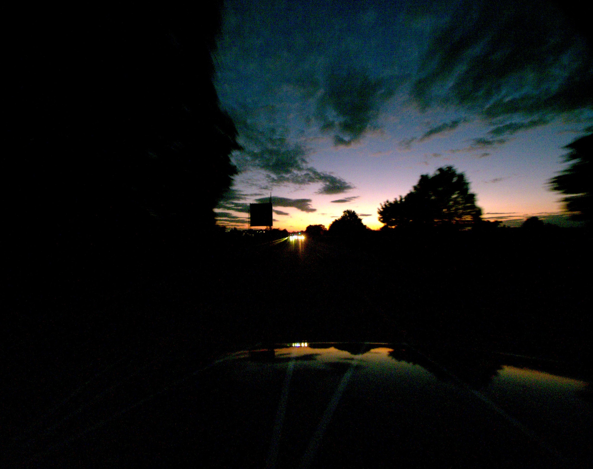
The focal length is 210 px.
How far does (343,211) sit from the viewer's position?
79.3m

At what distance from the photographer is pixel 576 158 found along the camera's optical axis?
625 inches

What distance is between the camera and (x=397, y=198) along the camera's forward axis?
4023 centimetres

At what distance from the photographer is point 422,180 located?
3159 cm

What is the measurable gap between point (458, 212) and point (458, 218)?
1.36 m

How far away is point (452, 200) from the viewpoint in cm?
2925

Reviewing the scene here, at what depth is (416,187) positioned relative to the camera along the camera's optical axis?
106ft

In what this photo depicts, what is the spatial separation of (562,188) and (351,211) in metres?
63.7

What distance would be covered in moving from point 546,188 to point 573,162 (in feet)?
7.43

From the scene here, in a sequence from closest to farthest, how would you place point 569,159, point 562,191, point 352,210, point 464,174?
point 562,191, point 569,159, point 464,174, point 352,210

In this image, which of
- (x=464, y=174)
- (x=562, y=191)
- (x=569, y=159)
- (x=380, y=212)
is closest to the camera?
(x=562, y=191)

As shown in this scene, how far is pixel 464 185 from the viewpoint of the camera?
92.4 ft

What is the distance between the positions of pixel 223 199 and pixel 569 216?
27512 mm

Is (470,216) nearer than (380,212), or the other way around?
(470,216)

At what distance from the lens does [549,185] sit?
15.8 meters

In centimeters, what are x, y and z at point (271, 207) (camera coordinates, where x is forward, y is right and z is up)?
(3336, -418, 464)

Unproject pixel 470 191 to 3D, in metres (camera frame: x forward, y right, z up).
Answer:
(28.33, 23.58, 6.14)

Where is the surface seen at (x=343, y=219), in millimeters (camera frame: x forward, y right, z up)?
(79084, 17355, 6473)

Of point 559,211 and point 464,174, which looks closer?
point 559,211

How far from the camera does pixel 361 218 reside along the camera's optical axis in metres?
78.1

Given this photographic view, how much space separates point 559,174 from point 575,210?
3519 mm

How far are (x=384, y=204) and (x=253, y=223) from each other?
2665cm

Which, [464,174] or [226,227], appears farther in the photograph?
[464,174]
